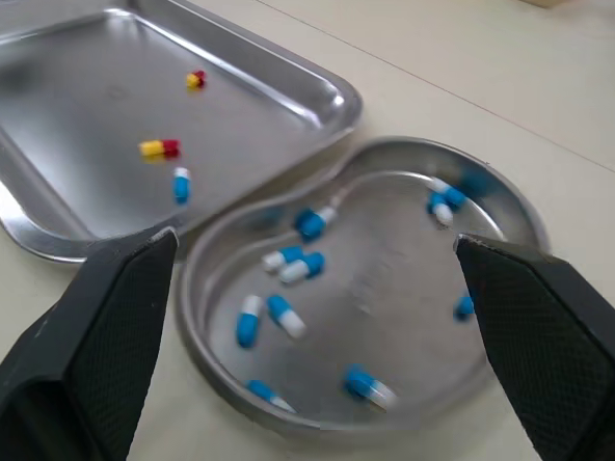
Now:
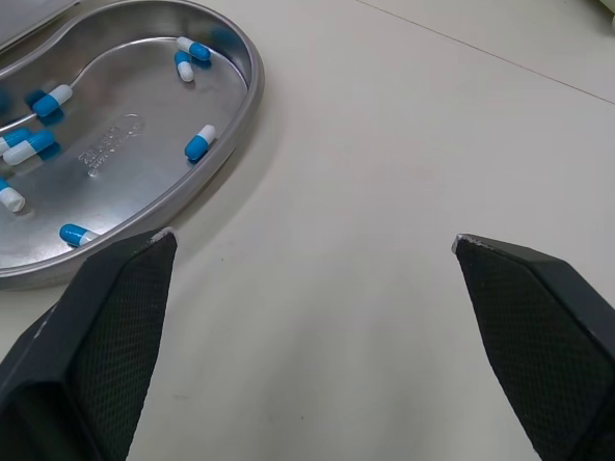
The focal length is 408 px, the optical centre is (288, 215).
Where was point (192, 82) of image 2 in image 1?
[447, 224]
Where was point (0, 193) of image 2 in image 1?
[283, 315]
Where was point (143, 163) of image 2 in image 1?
[410, 305]
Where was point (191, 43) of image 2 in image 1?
[445, 185]
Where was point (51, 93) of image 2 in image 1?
[318, 214]
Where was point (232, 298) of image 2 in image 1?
out of view
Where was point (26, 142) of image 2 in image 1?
[301, 262]
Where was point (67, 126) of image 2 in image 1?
[333, 249]
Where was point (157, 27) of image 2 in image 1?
[413, 164]
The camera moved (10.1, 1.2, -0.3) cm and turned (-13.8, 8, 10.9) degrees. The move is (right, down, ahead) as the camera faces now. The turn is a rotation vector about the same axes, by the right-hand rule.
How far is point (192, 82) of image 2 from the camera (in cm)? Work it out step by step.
Match in image 1: (447, 224)
Lens distortion: small
With the camera's turn undone = (447, 224) rotated by (13.8, -8, -10.9) degrees = (378, 102)
Shift in x = 378 − 192 = 186 px
Pixels from centre = 378 − 288 = 90 px
Depth = (focal length × move right − pixels from centre × move ahead) ÷ shift = (408 × 10.1 − 90 × (-0.3)) ÷ 186 = (4120.8 − (-27)) ÷ 186 = 4147.8 ÷ 186 = 22.3 cm
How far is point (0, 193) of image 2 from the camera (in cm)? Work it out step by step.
Match in image 1: (283, 315)
Lens distortion: small
With the camera's turn undone = (283, 315) rotated by (13.8, -8, -10.9) degrees = (236, 220)
Shift in x = 236 − 0 = 236 px
Pixels from centre = 236 − 288 = -52 px
Depth = (focal length × move right − pixels from centre × move ahead) ÷ shift = (408 × 10.1 − (-52) × (-0.3)) ÷ 236 = (4120.8 − 15.6) ÷ 236 = 4105.2 ÷ 236 = 17.4 cm
